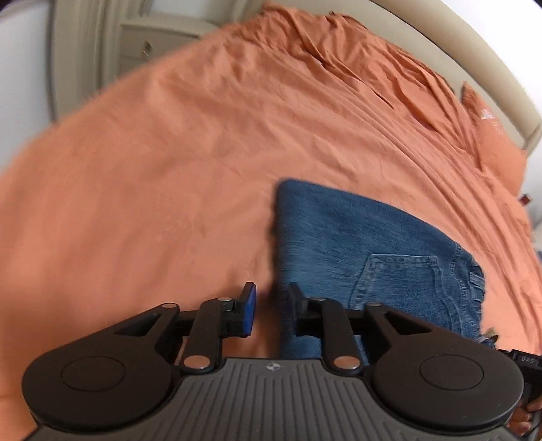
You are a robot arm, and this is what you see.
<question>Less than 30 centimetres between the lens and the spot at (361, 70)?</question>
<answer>no</answer>
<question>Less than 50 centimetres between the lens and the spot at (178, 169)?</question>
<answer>yes</answer>
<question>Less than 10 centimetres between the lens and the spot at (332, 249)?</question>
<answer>no</answer>
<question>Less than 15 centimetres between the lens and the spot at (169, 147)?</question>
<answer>no</answer>
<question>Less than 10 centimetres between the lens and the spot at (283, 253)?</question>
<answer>no</answer>
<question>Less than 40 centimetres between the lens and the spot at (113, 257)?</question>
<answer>yes</answer>
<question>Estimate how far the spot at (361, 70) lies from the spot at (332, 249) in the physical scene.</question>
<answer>That's roughly 70.3 centimetres.</answer>
